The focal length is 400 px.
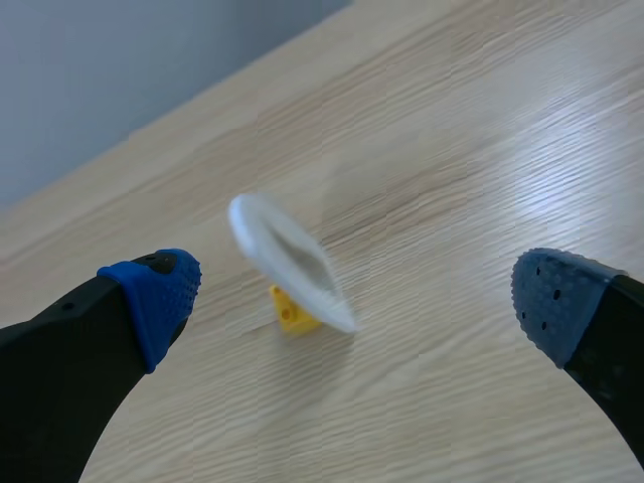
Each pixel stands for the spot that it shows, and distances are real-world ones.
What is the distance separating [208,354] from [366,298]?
121mm

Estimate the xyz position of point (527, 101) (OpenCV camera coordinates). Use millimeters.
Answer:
(133, -98, 257)

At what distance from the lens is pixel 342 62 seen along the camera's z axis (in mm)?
339

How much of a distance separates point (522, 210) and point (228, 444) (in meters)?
0.23

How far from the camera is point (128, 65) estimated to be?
0.53m

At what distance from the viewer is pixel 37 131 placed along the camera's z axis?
552mm

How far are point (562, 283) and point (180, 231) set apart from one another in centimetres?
30.9

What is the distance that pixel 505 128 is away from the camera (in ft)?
0.84

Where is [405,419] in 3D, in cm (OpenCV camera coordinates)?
(4.3, 9.2, 21.3)

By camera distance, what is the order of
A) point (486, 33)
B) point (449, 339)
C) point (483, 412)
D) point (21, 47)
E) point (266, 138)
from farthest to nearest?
1. point (21, 47)
2. point (266, 138)
3. point (486, 33)
4. point (449, 339)
5. point (483, 412)

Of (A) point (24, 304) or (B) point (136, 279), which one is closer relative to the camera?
(B) point (136, 279)

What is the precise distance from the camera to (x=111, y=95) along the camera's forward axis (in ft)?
1.81

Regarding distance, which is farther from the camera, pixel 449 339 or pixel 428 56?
pixel 428 56

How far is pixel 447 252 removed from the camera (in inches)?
9.44

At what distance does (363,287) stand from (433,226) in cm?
5.8

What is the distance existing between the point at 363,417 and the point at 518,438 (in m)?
0.08

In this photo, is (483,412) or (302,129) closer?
(483,412)

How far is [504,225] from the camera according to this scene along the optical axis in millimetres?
232

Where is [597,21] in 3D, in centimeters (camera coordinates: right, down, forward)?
(18.0, -15.2, 25.9)

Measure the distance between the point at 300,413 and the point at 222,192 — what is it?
0.19 meters

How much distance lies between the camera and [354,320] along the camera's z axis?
0.25 metres

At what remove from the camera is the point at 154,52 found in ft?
1.75

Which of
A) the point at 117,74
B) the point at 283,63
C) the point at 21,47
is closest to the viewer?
the point at 283,63
